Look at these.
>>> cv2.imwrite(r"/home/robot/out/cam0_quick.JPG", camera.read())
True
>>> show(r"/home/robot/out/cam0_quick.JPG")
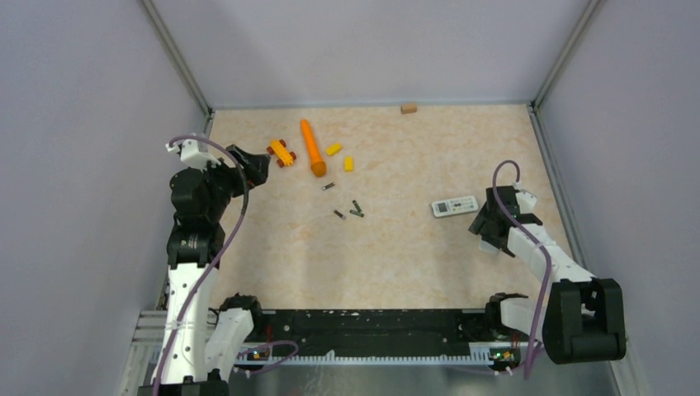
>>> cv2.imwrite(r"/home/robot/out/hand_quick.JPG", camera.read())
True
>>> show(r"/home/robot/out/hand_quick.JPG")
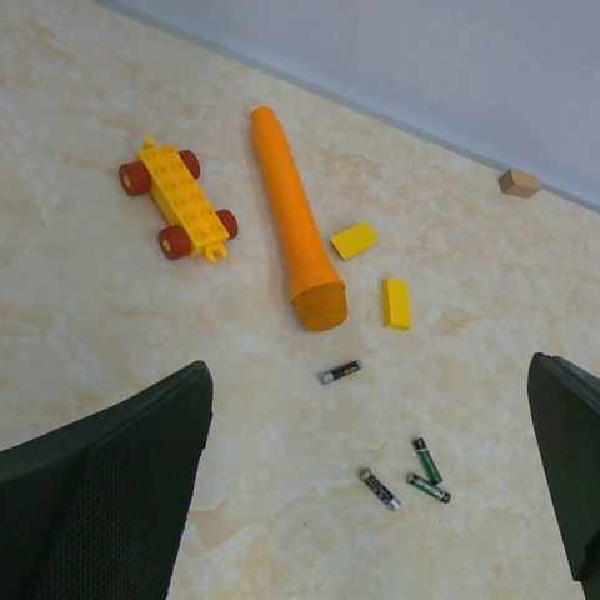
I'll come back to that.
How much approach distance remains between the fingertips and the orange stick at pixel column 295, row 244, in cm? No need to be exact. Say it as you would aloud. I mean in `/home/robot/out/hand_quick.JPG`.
twenty-seven centimetres
